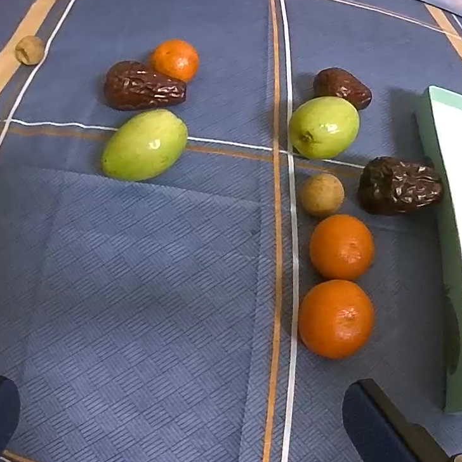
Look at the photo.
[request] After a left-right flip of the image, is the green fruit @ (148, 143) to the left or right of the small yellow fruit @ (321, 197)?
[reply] Right.
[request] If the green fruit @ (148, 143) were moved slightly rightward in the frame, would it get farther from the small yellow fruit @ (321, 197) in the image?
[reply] No.
